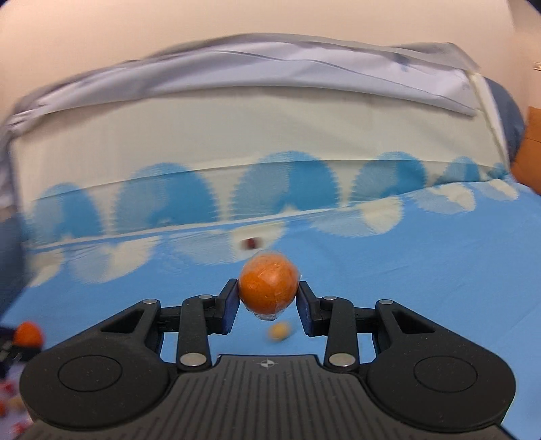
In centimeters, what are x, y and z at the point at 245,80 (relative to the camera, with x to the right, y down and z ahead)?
(-5.4, -33.1, 50.2)

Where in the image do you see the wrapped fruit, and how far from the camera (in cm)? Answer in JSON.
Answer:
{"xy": [279, 330], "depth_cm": 31.5}

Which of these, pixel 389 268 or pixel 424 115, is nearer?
pixel 389 268

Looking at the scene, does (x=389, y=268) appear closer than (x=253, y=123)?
Yes

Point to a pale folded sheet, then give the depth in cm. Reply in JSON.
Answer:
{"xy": [271, 74], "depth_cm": 50.6}

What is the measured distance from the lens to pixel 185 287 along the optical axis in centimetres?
42.9

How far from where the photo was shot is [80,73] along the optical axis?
1.522ft

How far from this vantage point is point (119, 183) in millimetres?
532

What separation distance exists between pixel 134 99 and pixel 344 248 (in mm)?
575

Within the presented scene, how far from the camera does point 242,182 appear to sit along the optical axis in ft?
1.915

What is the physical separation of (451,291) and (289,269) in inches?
14.32

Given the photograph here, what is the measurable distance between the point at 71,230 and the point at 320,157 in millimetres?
684

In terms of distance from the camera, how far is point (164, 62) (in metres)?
0.464

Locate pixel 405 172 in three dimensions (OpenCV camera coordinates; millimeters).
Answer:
(385, -152, 627)

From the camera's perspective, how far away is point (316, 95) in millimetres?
550

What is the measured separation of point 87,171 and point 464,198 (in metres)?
1.036

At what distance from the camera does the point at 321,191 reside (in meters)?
0.617

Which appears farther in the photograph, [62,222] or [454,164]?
[454,164]

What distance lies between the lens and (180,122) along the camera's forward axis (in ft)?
1.713
